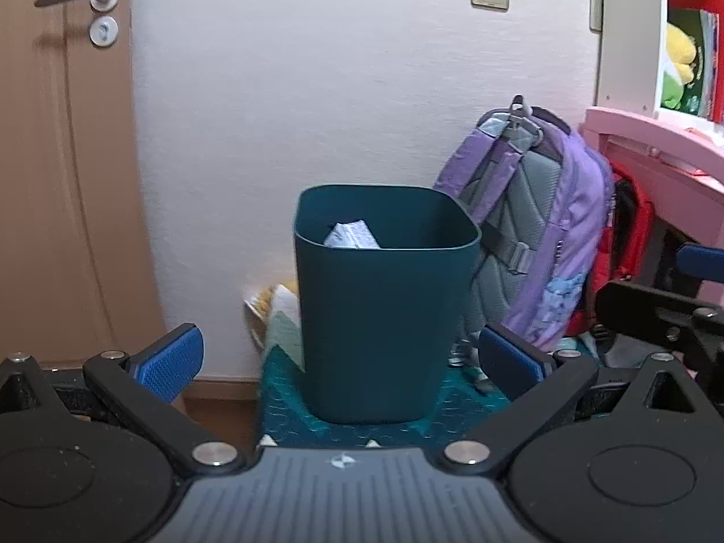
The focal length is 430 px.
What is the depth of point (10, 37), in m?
0.54
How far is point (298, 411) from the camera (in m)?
0.59
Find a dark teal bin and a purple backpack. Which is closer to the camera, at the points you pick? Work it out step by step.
Dark teal bin: at (379, 314), depth ≈ 48.1 cm
Purple backpack: at (526, 177), depth ≈ 62.0 cm
Compare the depths: 48.1 < 62.0
Closer to the camera: dark teal bin
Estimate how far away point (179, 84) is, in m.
0.77
